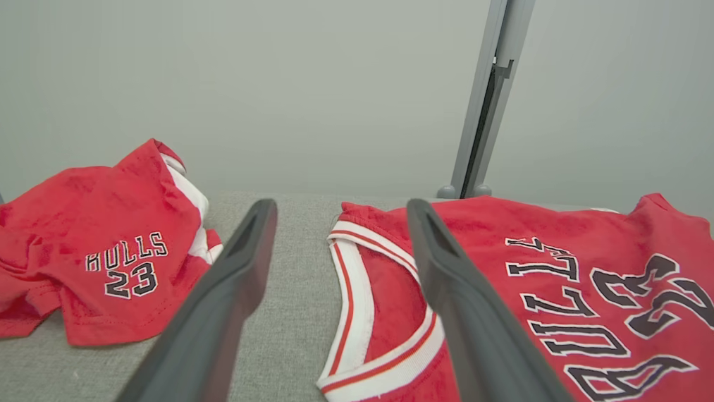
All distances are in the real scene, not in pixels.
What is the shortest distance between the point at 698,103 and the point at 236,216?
92.1 cm

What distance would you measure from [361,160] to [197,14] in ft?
1.27

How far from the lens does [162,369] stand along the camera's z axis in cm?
5.7

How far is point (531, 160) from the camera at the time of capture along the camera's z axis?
0.74 meters

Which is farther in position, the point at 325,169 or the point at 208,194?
the point at 325,169

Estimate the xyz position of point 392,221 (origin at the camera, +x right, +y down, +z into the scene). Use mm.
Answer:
(32, 19, 308)

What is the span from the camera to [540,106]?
2.243 ft

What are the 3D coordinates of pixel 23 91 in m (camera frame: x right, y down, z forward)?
(-0.618, -0.205, 0.608)

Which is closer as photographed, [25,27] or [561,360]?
[561,360]

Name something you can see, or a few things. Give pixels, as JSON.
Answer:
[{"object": "crumpled garment", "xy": [71, 259]}]

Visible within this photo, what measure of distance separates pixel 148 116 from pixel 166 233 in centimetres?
47.0

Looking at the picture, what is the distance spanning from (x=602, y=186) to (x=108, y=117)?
1.04 metres

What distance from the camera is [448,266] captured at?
0.08 meters

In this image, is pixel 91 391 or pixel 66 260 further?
pixel 66 260

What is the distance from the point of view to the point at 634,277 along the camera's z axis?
0.908 feet

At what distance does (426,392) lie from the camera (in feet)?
0.61

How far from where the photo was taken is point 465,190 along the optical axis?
768mm

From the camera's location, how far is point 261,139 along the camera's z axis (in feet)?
2.23
